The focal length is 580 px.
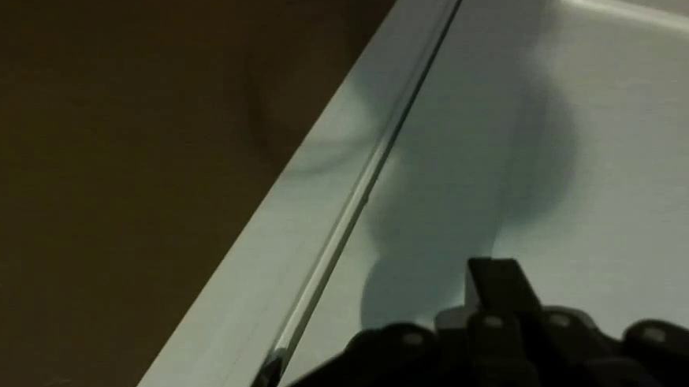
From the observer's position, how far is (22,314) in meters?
0.358

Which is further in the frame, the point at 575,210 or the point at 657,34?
the point at 657,34

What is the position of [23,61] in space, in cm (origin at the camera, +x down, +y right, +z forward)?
(-11.4, -28.0, 54.1)

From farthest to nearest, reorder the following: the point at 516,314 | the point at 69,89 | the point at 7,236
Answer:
the point at 69,89, the point at 7,236, the point at 516,314

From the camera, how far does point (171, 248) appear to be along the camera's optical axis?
1.325 ft

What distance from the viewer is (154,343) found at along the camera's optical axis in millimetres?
351

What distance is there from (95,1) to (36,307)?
38.2cm

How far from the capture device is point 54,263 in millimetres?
386

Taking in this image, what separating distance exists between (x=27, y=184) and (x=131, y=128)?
0.091 meters

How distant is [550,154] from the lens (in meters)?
0.480

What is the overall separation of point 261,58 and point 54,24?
0.651 ft

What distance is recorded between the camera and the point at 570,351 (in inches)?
4.37

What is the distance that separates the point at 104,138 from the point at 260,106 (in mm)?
130

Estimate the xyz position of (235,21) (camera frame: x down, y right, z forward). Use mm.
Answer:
(-179, -113, 631)

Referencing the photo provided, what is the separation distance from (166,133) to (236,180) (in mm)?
80

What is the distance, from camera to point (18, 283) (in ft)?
1.223

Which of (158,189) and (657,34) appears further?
(657,34)

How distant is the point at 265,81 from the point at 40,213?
22.9 centimetres

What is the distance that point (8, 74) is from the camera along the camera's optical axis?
52.5cm

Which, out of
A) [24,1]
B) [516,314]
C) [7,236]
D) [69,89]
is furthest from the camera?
[24,1]

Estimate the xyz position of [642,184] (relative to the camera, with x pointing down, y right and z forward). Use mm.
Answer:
(-8, 248, 464)

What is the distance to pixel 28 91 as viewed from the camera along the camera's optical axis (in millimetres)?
512

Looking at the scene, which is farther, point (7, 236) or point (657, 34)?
point (657, 34)
